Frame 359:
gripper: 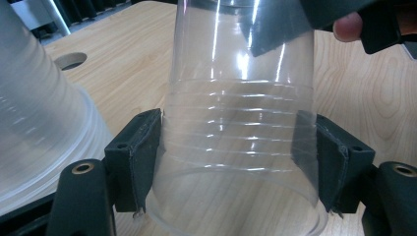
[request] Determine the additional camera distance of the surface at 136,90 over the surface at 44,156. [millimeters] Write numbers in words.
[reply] one hundred seventy-eight millimetres
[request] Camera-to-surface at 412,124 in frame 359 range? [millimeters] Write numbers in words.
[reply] one hundred ninety-six millimetres
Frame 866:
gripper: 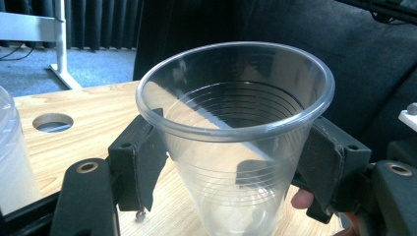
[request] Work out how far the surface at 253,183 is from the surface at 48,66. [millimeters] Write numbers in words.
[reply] one thousand nine hundred seventy-seven millimetres
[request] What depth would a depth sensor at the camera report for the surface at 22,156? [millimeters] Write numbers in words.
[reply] seventy-two millimetres
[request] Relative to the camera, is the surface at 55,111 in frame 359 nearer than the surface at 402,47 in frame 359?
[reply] yes
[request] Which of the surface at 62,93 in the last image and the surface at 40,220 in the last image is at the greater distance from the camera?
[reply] the surface at 62,93 in the last image
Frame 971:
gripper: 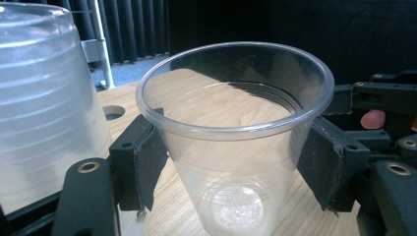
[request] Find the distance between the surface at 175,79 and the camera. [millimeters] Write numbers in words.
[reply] one hundred three millimetres
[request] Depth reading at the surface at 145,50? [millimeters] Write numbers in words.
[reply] two thousand three hundred forty-nine millimetres
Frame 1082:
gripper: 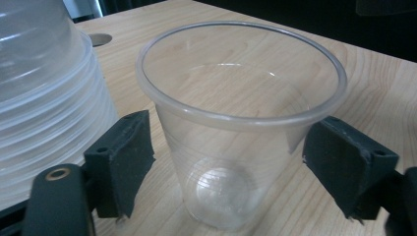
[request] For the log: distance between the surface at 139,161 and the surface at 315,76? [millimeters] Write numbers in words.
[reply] eighty-four millimetres
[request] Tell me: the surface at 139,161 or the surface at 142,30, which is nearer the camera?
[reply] the surface at 139,161
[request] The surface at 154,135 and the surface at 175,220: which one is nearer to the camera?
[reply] the surface at 175,220
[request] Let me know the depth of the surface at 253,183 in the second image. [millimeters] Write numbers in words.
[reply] seventy-seven millimetres
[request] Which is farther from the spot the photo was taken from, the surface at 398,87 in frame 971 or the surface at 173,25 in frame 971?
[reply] the surface at 173,25 in frame 971
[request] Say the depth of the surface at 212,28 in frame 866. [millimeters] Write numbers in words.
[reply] one thousand three hundred forty-three millimetres
